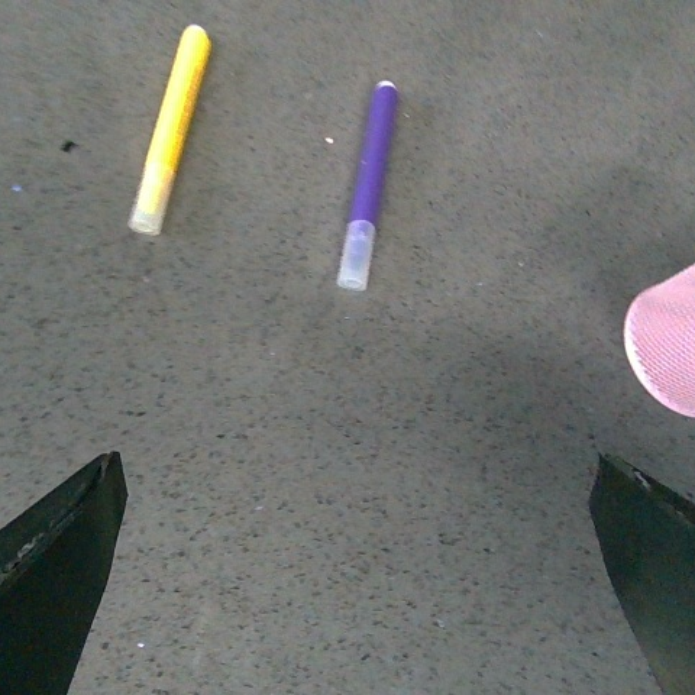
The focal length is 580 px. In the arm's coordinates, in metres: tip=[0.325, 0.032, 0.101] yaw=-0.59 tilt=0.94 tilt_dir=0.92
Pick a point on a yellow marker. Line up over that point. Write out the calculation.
Yellow marker: pixel (178, 102)
Where the gripper would land: (273, 559)
Gap right in the picture ≈ -0.064 m
Gap up in the picture ≈ 0.232 m
Picture right, in the arm's axes = (cos(yaw), sin(yaw)) = (cos(-0.59), sin(-0.59)) = (0.831, -0.556)
Picture up, in the arm's axes = (-sin(yaw), cos(yaw)) = (0.556, 0.831)
Move = gap right × picture right + gap up × picture up = -0.064 × (0.831, -0.556) + 0.232 × (0.556, 0.831) = (0.076, 0.228) m
New position = tip + move = (0.325, 0.032) + (0.076, 0.228) = (0.401, 0.260) m
Length of the move = √(0.076² + 0.228²) = 0.240 m
Lined up already (within 0.02 m)? 0.240 ≥ 0.02, so no
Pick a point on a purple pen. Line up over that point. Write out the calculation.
Purple pen: pixel (368, 188)
Where the gripper would land: (273, 559)
Gap right in the picture ≈ 0.043 m
Gap up in the picture ≈ 0.191 m
Picture right, in the arm's axes = (cos(yaw), sin(yaw)) = (cos(-0.59), sin(-0.59)) = (0.831, -0.556)
Picture up, in the arm's axes = (-sin(yaw), cos(yaw)) = (0.556, 0.831)
Move = gap right × picture right + gap up × picture up = 0.043 × (0.831, -0.556) + 0.191 × (0.556, 0.831) = (0.142, 0.135) m
New position = tip + move = (0.325, 0.032) + (0.142, 0.135) = (0.467, 0.167) m
Length of the move = √(0.142² + 0.135²) = 0.196 m
Lined up already (within 0.02 m)? 0.196 ≥ 0.02, so no
